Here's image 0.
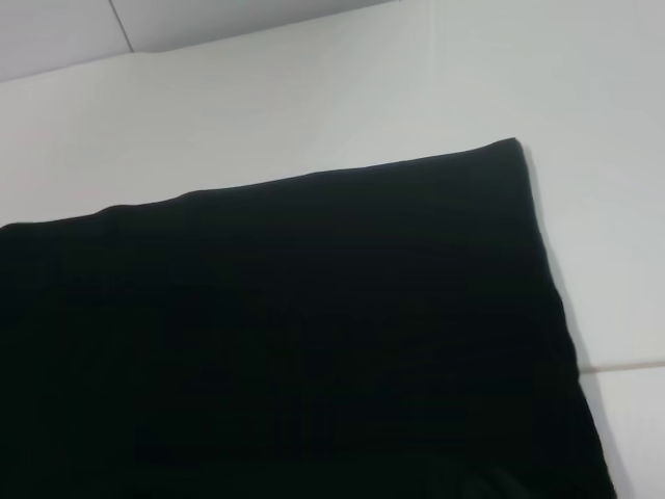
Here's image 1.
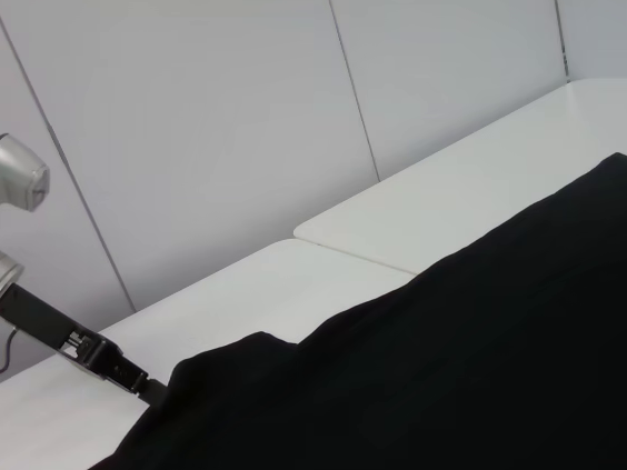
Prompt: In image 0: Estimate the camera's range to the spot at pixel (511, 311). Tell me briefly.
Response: The depth at the spot at pixel (511, 311) is 31.2cm.

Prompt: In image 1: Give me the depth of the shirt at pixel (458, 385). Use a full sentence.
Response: By my estimate, the shirt at pixel (458, 385) is 46.5cm from the camera.

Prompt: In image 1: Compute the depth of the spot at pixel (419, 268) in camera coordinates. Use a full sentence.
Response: Seen from the camera, the spot at pixel (419, 268) lies at a depth of 65.2cm.

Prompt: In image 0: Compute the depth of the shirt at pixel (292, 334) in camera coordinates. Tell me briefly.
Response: The depth of the shirt at pixel (292, 334) is 33.7cm.

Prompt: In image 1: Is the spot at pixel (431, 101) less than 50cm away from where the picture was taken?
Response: no

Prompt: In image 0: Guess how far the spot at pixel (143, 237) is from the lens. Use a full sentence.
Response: The z-distance from the camera to the spot at pixel (143, 237) is 45.5cm.

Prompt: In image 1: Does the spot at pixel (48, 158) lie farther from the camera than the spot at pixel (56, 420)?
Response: yes

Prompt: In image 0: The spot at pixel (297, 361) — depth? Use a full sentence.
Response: Looking through the camera, the spot at pixel (297, 361) is about 32.1cm away.

